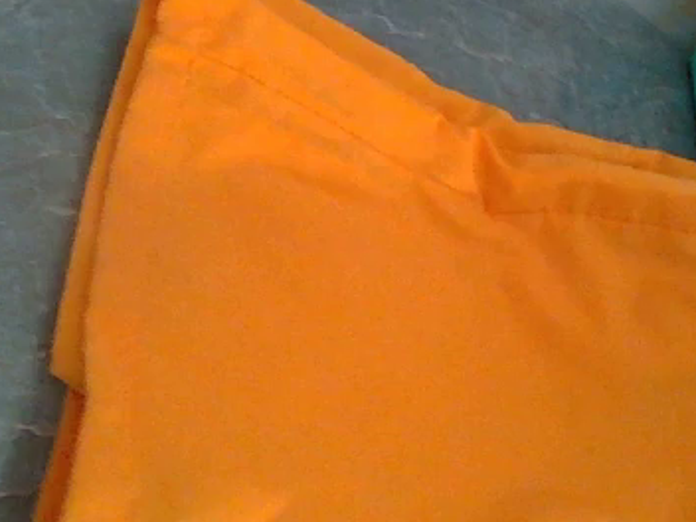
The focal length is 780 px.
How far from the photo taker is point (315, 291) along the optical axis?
12.72 inches

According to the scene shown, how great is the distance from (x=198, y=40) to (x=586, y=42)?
34.8cm

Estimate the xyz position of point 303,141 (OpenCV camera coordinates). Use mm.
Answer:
(-20, -53, 341)

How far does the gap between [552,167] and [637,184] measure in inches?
1.76

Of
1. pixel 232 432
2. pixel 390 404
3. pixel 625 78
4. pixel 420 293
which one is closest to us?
pixel 232 432

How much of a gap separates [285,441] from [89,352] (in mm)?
80

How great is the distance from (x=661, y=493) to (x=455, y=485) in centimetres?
11.6

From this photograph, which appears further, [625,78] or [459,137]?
[625,78]

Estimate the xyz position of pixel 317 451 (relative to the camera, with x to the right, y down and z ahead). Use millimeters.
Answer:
(-12, 73, 300)

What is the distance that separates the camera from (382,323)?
0.339 meters

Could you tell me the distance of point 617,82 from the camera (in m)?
0.578

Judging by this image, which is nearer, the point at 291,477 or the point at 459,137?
the point at 291,477

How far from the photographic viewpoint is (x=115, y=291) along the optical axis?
0.894 ft

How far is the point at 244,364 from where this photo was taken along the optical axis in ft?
0.959

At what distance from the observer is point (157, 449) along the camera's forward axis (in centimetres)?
26.0

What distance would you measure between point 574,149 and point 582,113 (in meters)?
0.127

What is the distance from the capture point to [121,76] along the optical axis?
29.8 cm

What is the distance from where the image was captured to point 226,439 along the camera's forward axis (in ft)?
0.910

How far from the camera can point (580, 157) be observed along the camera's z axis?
16.16 inches

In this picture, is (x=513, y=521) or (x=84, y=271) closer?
(x=84, y=271)

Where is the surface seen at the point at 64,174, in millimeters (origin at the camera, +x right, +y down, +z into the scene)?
(-106, -32, 288)

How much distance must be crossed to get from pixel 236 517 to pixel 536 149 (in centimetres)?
24.6

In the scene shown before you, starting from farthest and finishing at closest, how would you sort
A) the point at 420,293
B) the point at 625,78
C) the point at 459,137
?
the point at 625,78, the point at 459,137, the point at 420,293
